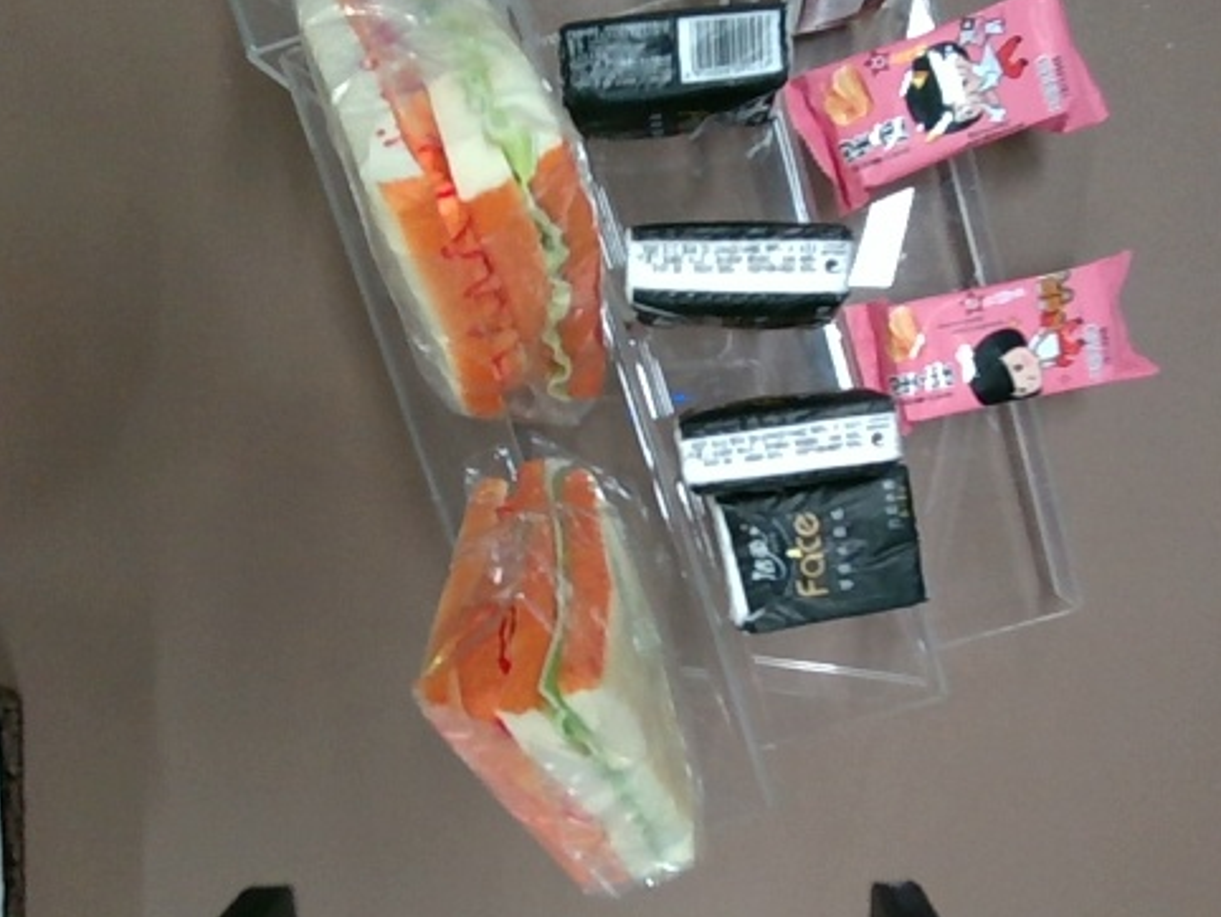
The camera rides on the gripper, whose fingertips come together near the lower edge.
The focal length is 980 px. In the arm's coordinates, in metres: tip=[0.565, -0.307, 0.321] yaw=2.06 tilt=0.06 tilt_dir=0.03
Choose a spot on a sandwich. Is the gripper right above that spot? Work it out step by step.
Sandwich: at (553, 667)
Going straight down, the gripper lands at: (624, 714)
Gap right in the image ~ -0.015 m
Gap up in the image ~ 0.014 m
Image right, in the arm's axes = (cos(yaw), sin(yaw)) = (cos(2.06), sin(2.06)) = (-0.470, 0.883)
Image up, in the arm's axes = (-sin(yaw), cos(yaw)) = (-0.883, -0.470)
Move = gap right * image right + gap up * image up = -0.015 * (-0.470, 0.883) + 0.014 * (-0.883, -0.470) = (-0.005, -0.020) m
Goal = tip + move = (0.565, -0.307) + (-0.005, -0.020) = (0.560, -0.327) m
Length of the move = sqrt((-0.005)**2 + (-0.020)**2) = 0.021 m
Lined up (within 0.02 m)? 0.021 >= 0.02, so no
